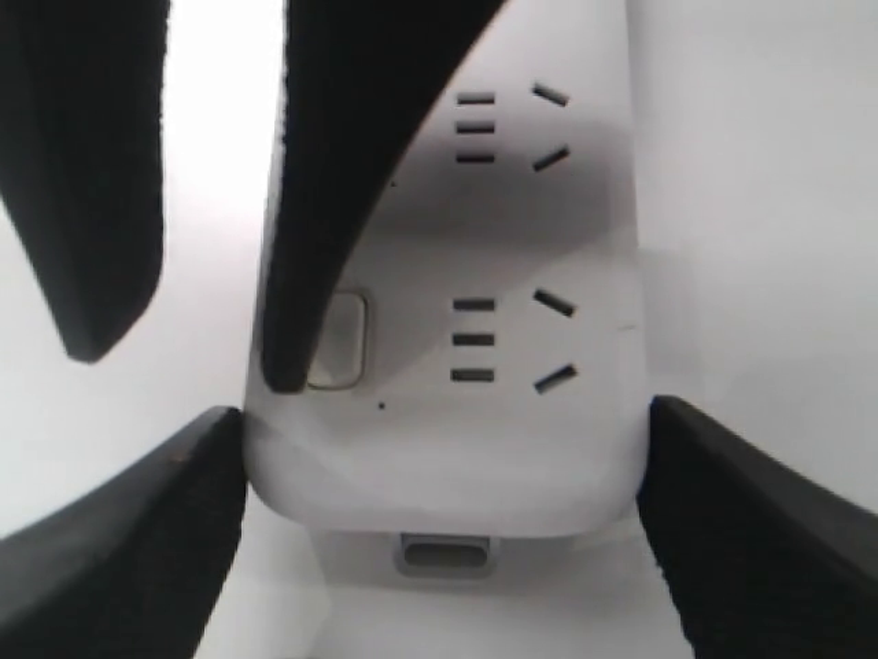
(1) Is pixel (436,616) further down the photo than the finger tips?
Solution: Yes.
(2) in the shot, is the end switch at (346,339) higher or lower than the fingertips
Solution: In the shot, the end switch at (346,339) appears higher than the fingertips.
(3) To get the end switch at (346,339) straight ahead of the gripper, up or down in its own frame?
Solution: To aim directly at the end switch at (346,339), the end effector must shift, in its own frame, up.
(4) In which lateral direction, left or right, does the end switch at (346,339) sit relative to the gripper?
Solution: Should be left.
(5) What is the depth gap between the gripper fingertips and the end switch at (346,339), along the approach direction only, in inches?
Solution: About 0.2 inches, forward only.
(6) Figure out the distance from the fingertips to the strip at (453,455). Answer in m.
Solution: The fingertips are 0.012 metres from the strip at (453,455).
